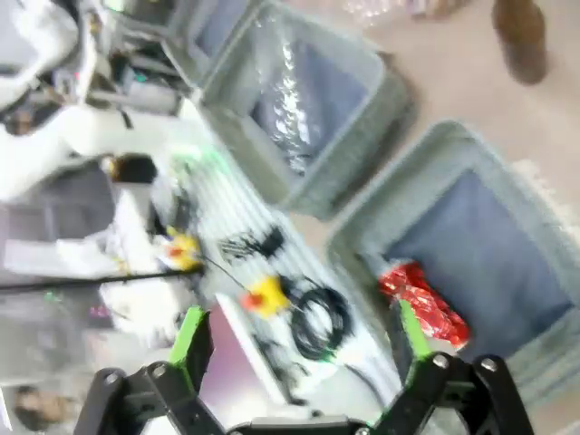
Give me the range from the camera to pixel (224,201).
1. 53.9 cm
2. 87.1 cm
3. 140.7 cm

2

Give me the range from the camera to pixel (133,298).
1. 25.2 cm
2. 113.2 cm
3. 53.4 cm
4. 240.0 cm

2

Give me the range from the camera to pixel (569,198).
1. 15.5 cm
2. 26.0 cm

2

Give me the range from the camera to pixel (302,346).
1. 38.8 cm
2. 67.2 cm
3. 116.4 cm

2

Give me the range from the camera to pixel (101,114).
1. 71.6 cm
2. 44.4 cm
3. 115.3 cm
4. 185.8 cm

1

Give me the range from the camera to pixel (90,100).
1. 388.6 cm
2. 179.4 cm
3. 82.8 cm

2

